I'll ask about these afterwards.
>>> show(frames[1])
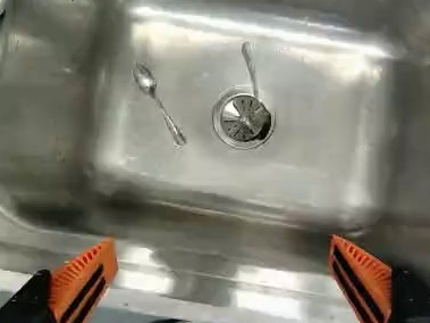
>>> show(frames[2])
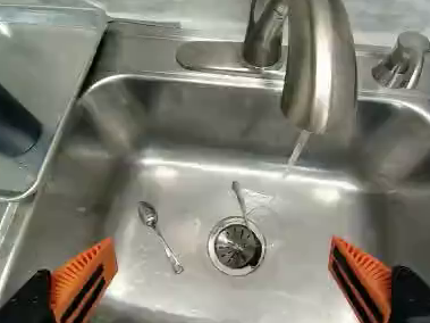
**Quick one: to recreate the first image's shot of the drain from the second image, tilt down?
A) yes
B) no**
A) yes

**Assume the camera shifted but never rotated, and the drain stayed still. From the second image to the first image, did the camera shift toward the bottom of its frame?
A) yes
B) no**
A) yes

